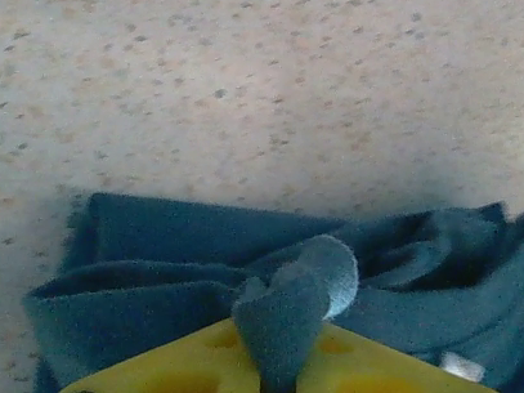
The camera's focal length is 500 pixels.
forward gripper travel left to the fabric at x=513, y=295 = 52 millimetres
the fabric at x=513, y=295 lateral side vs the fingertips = right
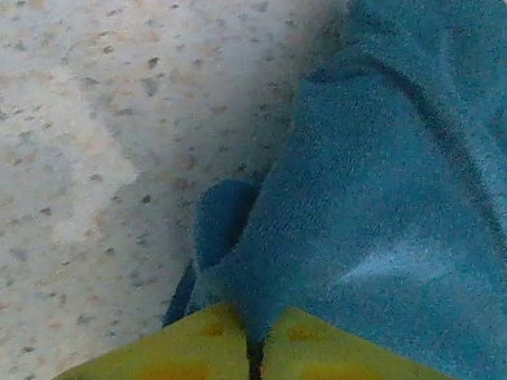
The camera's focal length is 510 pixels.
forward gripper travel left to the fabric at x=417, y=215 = 53 millimetres
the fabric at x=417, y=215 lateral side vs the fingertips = right
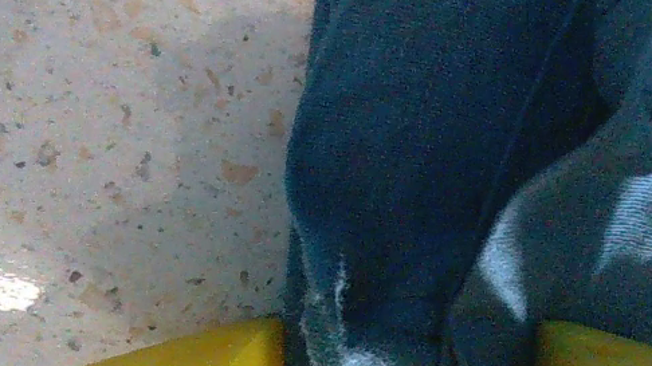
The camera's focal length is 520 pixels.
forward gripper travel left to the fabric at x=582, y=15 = 17 millimetres
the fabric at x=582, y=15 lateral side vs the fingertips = right
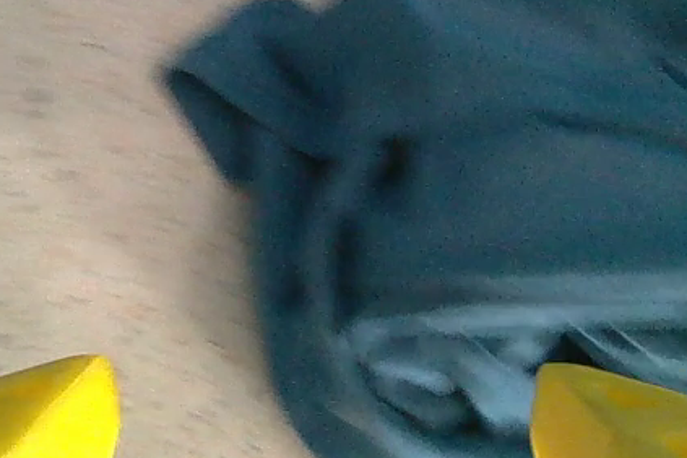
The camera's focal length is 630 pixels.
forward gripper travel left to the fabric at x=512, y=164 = 76 millimetres
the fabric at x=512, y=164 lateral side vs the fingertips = right
